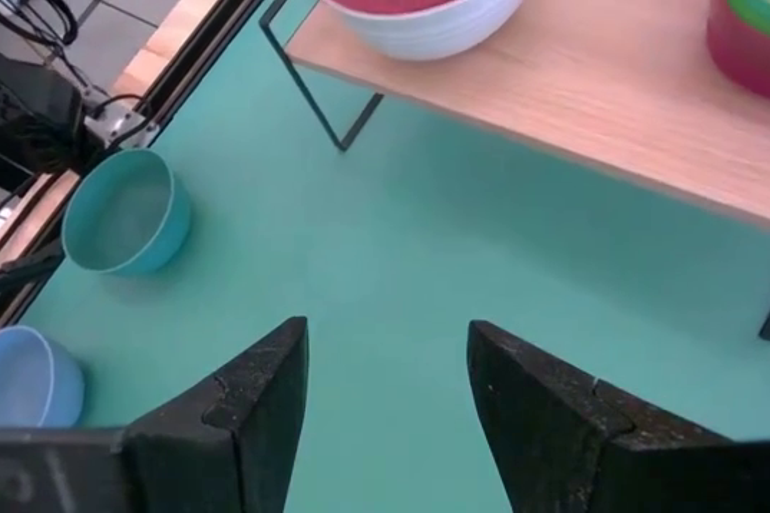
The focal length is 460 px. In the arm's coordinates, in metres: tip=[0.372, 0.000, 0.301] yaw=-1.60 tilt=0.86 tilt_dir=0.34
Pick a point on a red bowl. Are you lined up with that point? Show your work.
Red bowl: pixel (756, 59)
Where the gripper would land, going straight down: (501, 426)
Error right in the picture ≈ 0.159 m
Error up in the picture ≈ 0.162 m
Picture right, in the arm's axes = (cos(yaw), sin(yaw)) = (cos(-1.60), sin(-1.60)) = (-0.029, -1.000)
Picture up, in the arm's axes = (-sin(yaw), cos(yaw)) = (1.000, -0.029)
Move = error right * picture right + error up * picture up = 0.159 * (-0.029, -1.000) + 0.162 * (1.000, -0.029) = (0.157, -0.164) m
Target = tip + move = (0.372, 0.000) + (0.157, -0.164) = (0.529, -0.164) m
Distance to move = sqrt(0.157^2 + (-0.164)^2) = 0.227 m
Lined up (within 0.02 m)? 0.227 >= 0.02, so no
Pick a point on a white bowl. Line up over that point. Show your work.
White bowl: pixel (415, 46)
Where the gripper would land, going straight down: (501, 426)
Error right in the picture ≈ -0.008 m
Error up in the picture ≈ 0.210 m
Picture right, in the arm's axes = (cos(yaw), sin(yaw)) = (cos(-1.60), sin(-1.60)) = (-0.029, -1.000)
Picture up, in the arm's axes = (-sin(yaw), cos(yaw)) = (1.000, -0.029)
Move = error right * picture right + error up * picture up = -0.008 * (-0.029, -1.000) + 0.210 * (1.000, -0.029) = (0.210, 0.002) m
Target = tip + move = (0.372, 0.000) + (0.210, 0.002) = (0.582, 0.002) m
Distance to move = sqrt(0.210^2 + 0.002^2) = 0.210 m
Lined up already (within 0.02 m)? 0.210 >= 0.02, so no
